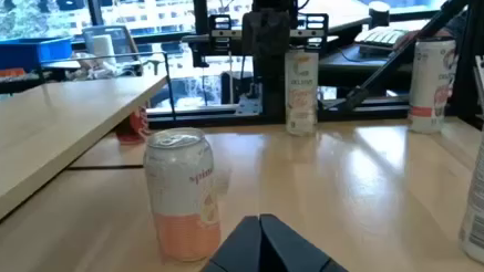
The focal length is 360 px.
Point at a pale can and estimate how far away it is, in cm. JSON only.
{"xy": [435, 56], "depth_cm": 56.6}
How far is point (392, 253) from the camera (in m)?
0.343
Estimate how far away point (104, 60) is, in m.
2.269
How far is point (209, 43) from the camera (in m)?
0.576
